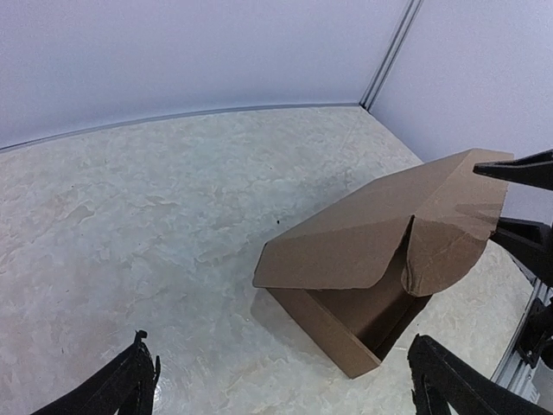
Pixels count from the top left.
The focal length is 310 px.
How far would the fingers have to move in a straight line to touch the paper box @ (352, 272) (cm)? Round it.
The fingertips are 14cm from the paper box @ (352, 272).
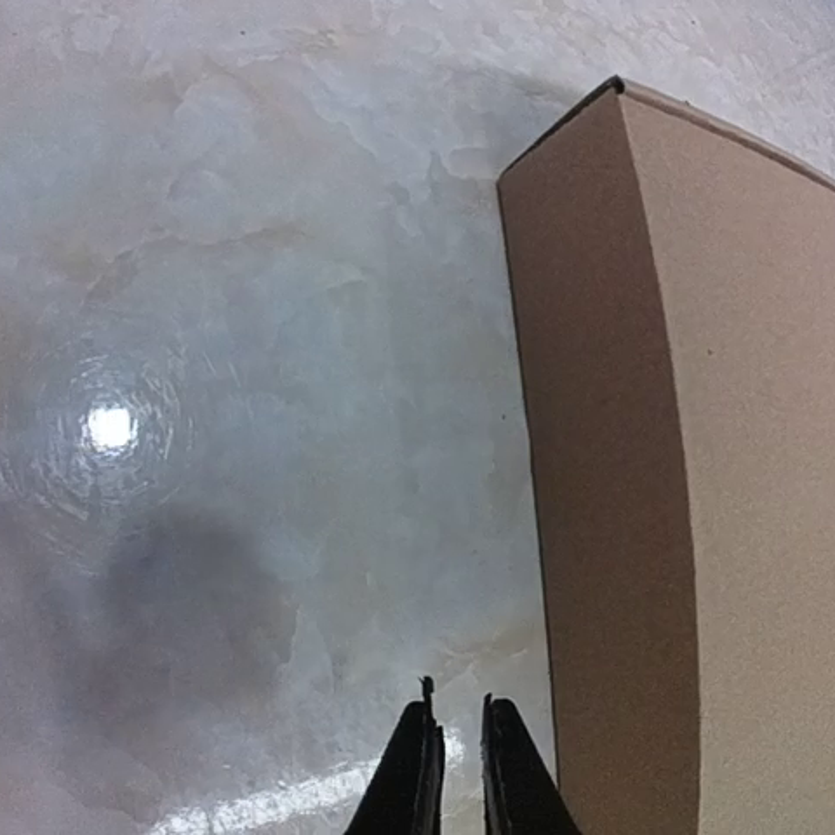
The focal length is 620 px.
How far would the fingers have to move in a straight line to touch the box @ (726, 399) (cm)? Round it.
The fingertips are 10cm from the box @ (726, 399).
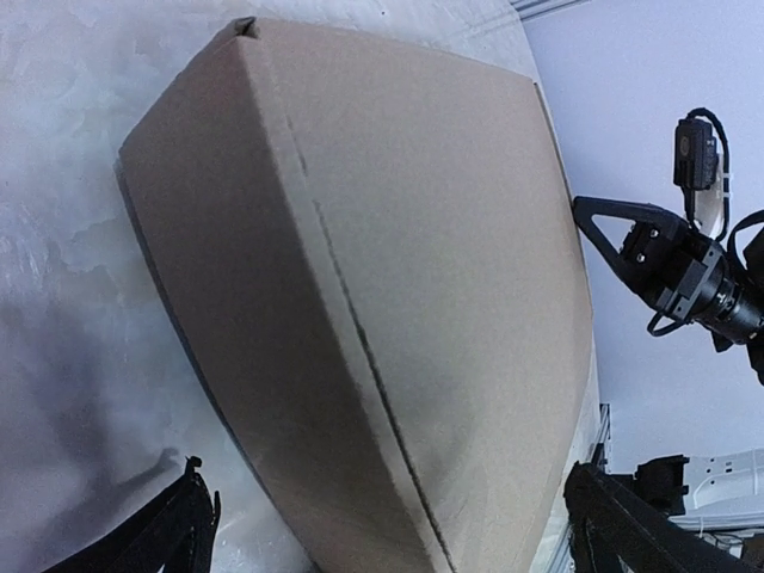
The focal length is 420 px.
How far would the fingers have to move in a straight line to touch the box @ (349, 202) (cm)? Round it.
The fingertips are 7cm from the box @ (349, 202).
